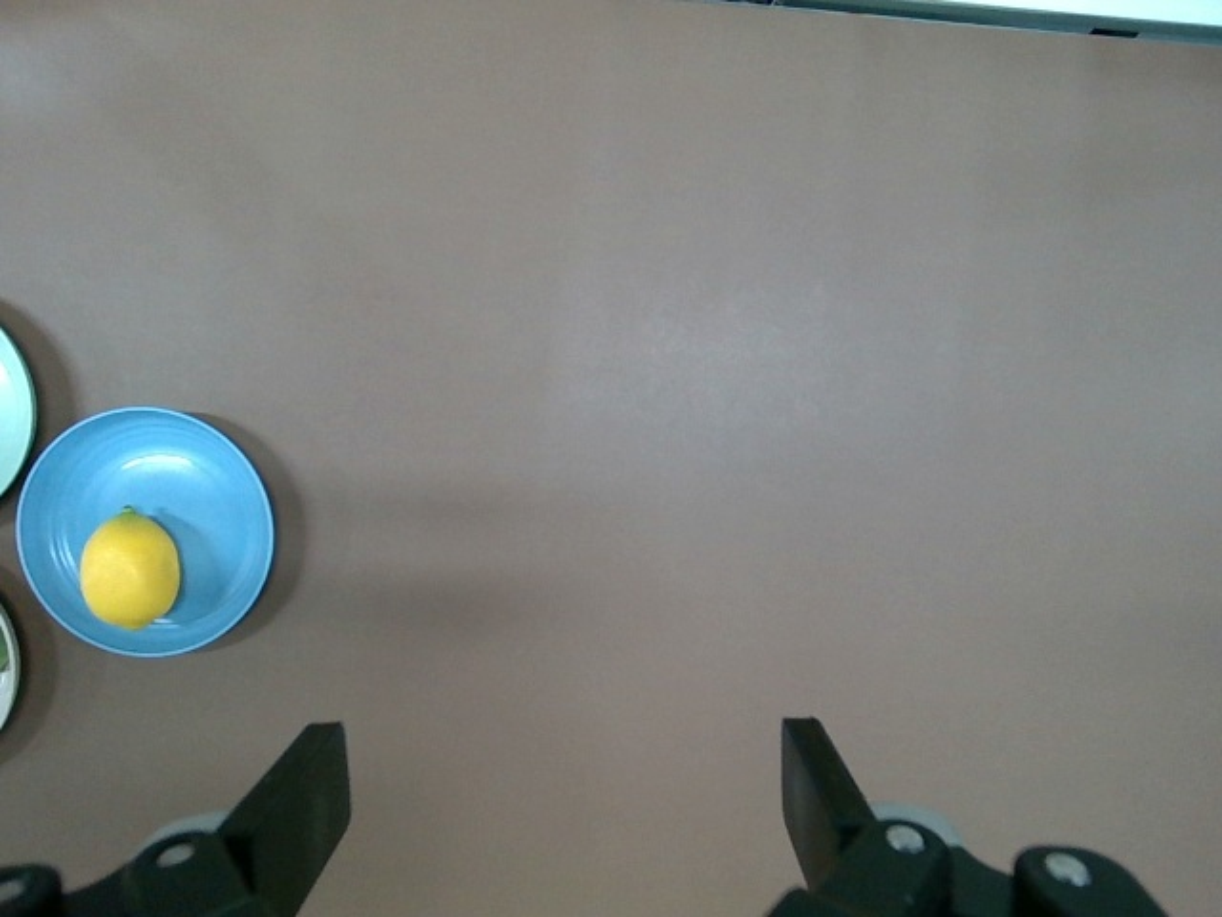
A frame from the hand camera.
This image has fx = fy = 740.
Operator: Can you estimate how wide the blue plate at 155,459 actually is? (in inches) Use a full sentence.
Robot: The width of the blue plate at 155,459 is 8 inches.
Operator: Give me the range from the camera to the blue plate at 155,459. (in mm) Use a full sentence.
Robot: Seen from the camera, the blue plate at 155,459 lies at a depth of 584 millimetres.
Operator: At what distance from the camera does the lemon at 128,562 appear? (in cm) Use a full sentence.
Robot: Along the camera's viewing axis, the lemon at 128,562 is 53 centimetres out.
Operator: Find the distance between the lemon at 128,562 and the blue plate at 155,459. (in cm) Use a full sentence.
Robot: Going straight from the lemon at 128,562 to the blue plate at 155,459 covers 9 centimetres.
